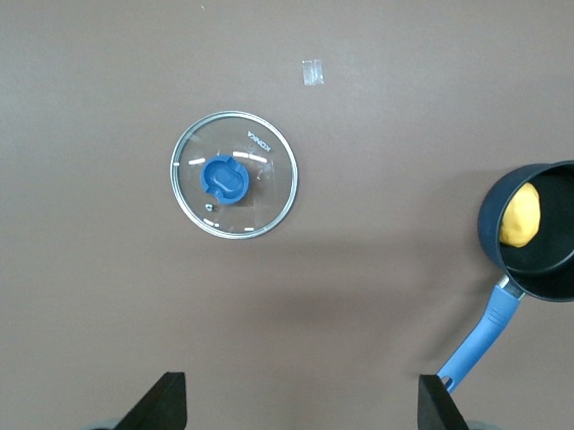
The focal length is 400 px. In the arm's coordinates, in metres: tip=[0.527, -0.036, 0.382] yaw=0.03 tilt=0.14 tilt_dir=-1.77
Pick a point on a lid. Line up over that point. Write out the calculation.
Lid: pixel (234, 172)
Spot straight below the gripper: (330, 215)
Gap right in the image ≈ -0.115 m
Gap up in the image ≈ 0.063 m
Image right, in the arm's axes = (cos(yaw), sin(yaw)) = (cos(0.03), sin(0.03)) = (1.000, 0.030)
Image up, in the arm's axes = (-sin(yaw), cos(yaw)) = (-0.030, 1.000)
Move = gap right × image right + gap up × image up = -0.115 × (1.000, 0.030) + 0.063 × (-0.030, 1.000) = (-0.117, 0.060) m
Target = tip + move = (0.527, -0.036) + (-0.117, 0.060) = (0.410, 0.024) m
Distance to move = √((-0.117)² + 0.060²) = 0.131 m
Already lined up (within 0.02 m)? 0.131 ≥ 0.02, so no
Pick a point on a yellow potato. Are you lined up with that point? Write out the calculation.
Yellow potato: pixel (521, 221)
Spot straight below the gripper: (330, 215)
Gap right in the image ≈ 0.245 m
Gap up in the image ≈ -0.003 m
Image right, in the arm's axes = (cos(yaw), sin(yaw)) = (cos(0.03), sin(0.03)) = (1.000, 0.030)
Image up, in the arm's axes = (-sin(yaw), cos(yaw)) = (-0.030, 1.000)
Move = gap right × image right + gap up × image up = 0.245 × (1.000, 0.030) + (-0.003) × (-0.030, 1.000) = (0.245, 0.004) m
Target = tip + move = (0.527, -0.036) + (0.245, 0.004) = (0.772, -0.032) m
Distance to move = √(0.245² + 0.004²) = 0.245 m
Lined up (within 0.02 m)? 0.245 ≥ 0.02, so no
